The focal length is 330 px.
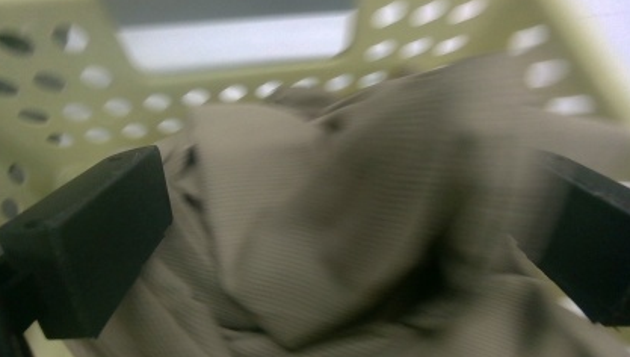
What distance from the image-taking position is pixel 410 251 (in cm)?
8.9

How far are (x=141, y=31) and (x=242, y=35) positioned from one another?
6.3 centimetres

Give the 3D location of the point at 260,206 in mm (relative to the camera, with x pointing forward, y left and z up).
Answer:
(124, 21, -11)

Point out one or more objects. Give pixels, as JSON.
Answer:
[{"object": "crumpled beige cloth", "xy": [351, 223]}]

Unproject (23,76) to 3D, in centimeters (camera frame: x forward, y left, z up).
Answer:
(12.3, 11.0, 3.8)

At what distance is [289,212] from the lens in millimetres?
122

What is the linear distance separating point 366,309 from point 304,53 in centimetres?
16.5

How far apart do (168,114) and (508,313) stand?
16.1 centimetres

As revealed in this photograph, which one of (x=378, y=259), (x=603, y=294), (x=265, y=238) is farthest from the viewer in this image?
(x=265, y=238)

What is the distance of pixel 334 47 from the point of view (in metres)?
0.214

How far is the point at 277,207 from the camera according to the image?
12.4 cm

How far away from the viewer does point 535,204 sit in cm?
7.6

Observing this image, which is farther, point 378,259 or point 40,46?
point 40,46

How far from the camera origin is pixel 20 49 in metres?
0.115

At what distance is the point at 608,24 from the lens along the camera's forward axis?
0.246m

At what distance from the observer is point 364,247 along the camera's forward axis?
0.097m

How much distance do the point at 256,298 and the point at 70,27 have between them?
0.374 ft
